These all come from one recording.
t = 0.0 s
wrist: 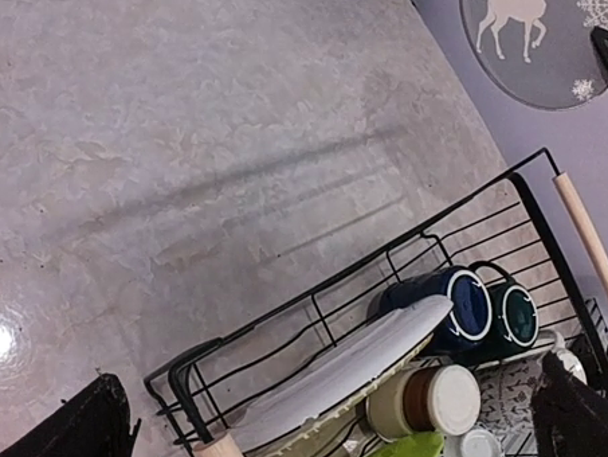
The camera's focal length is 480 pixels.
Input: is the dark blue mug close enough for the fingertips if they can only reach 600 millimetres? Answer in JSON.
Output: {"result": true}
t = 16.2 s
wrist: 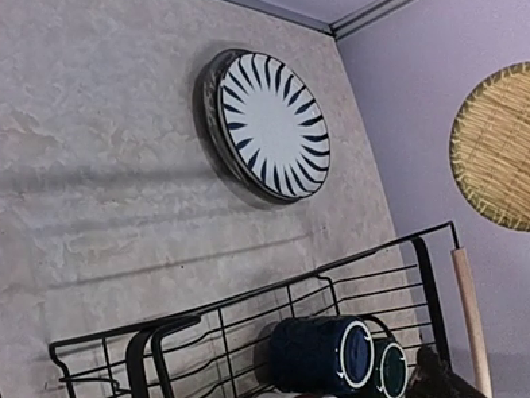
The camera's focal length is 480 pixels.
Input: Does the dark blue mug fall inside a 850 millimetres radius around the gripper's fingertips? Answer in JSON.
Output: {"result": true}
